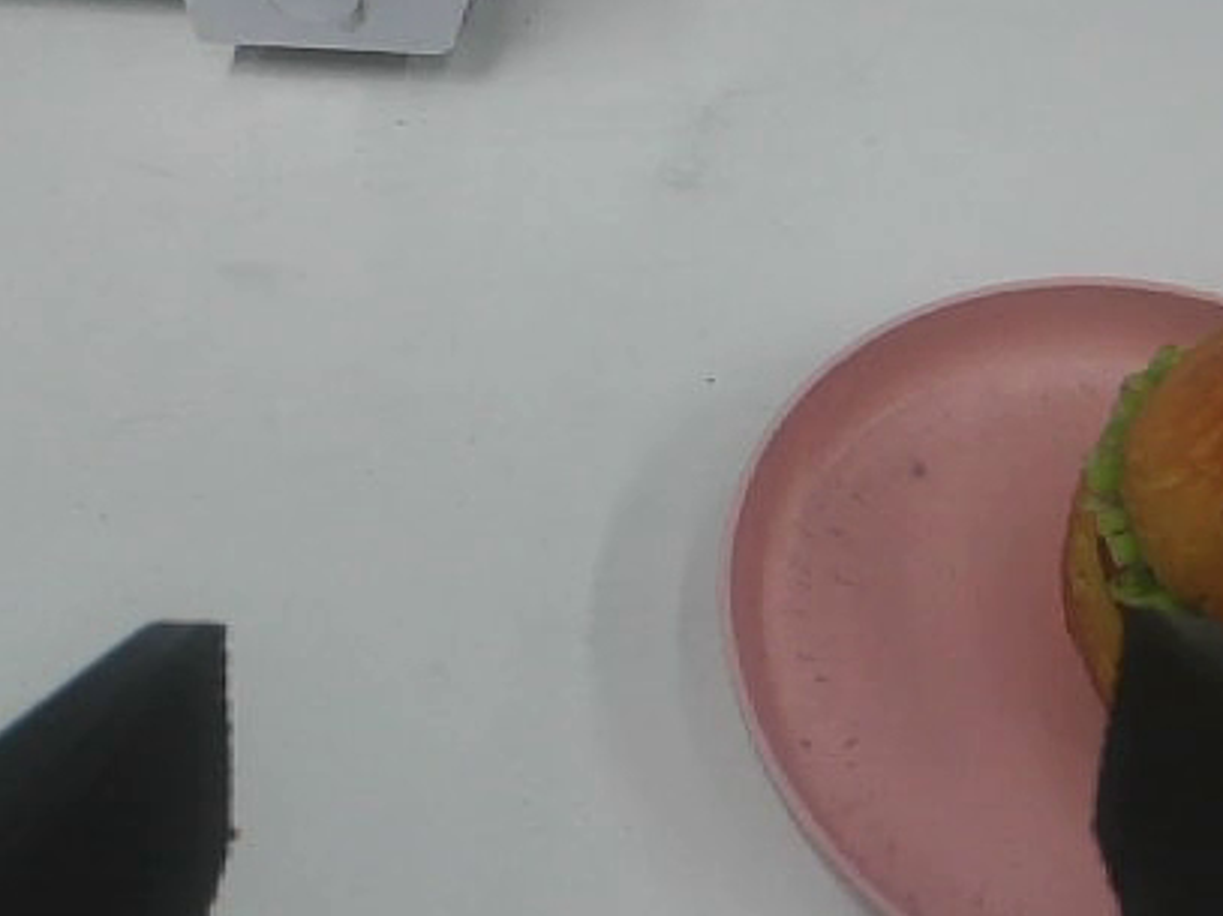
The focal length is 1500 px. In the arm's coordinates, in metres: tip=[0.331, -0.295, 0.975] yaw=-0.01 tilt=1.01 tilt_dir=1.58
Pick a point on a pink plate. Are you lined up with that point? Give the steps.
Pink plate: at (908, 632)
Where the gripper would land if lowered vertically: below the image
Gap right in the image ≈ 0.065 m
Gap up in the image ≈ 0.128 m
Image right, in the arm's axes = (cos(yaw), sin(yaw)) = (cos(-0.01), sin(-0.01)) = (1.000, -0.010)
Image up, in the arm's axes = (-sin(yaw), cos(yaw)) = (0.010, 1.000)
Move = gap right × image right + gap up × image up = 0.065 × (1.000, -0.010) + 0.128 × (0.010, 1.000) = (0.066, 0.127) m
New position = tip + move = (0.331, -0.295) + (0.066, 0.127) = (0.397, -0.168) m
Length of the move = √(0.066² + 0.127²) = 0.143 m
Lined up (within 0.02 m)? 0.143 ≥ 0.02, so no
